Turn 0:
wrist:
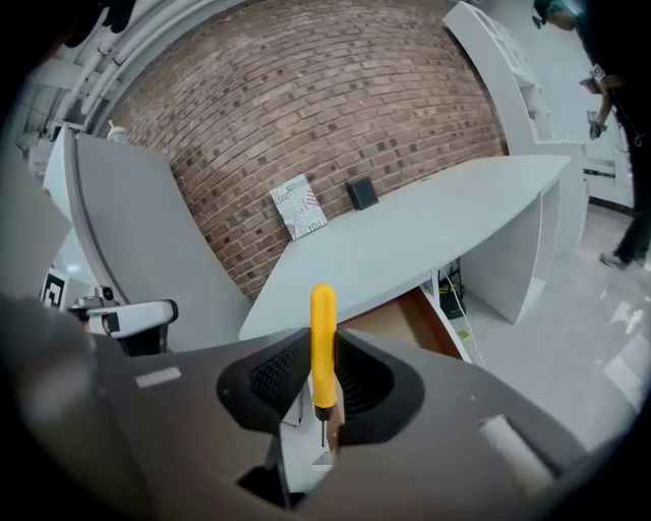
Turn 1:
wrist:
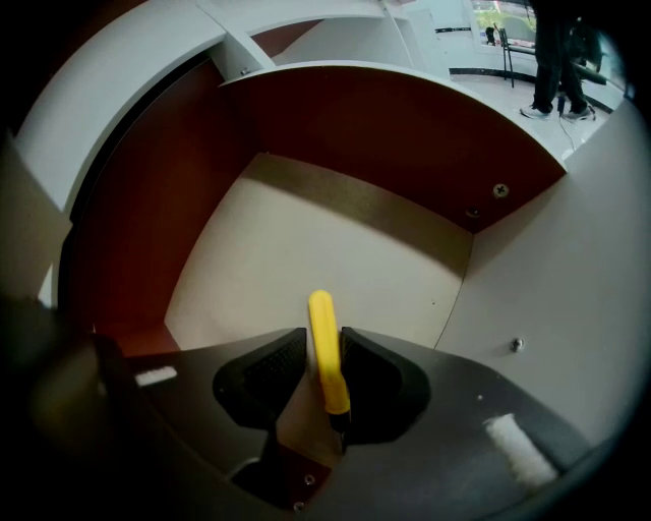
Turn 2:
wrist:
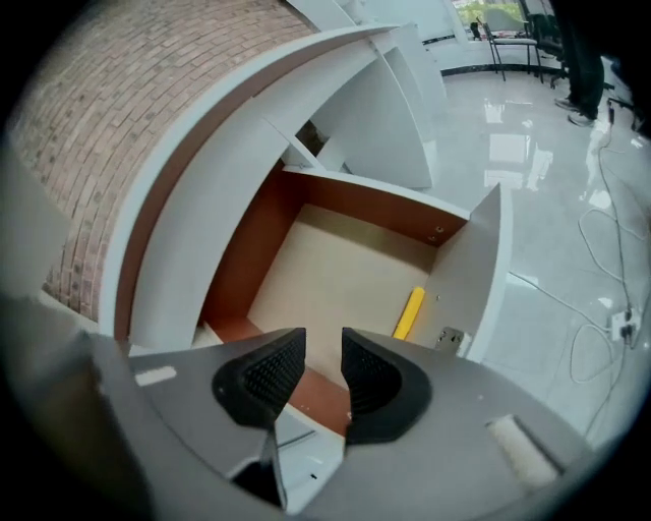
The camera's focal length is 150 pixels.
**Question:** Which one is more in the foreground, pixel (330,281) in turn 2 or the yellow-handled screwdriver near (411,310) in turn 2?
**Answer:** The yellow-handled screwdriver near (411,310) in turn 2.

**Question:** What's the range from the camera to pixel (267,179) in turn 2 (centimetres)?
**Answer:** 21.7 centimeters.

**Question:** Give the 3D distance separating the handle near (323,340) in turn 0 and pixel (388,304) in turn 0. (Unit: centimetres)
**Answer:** 34.9 centimeters.

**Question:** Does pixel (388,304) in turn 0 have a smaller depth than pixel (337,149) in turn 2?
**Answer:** Yes.

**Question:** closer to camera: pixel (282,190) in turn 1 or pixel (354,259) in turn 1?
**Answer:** Pixel (354,259) in turn 1.

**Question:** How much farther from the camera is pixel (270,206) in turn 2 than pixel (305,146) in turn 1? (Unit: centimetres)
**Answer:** 10.2 centimeters.

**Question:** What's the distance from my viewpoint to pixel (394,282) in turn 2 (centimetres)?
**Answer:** 23.3 centimeters.

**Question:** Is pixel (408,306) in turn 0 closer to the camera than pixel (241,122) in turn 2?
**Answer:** No.

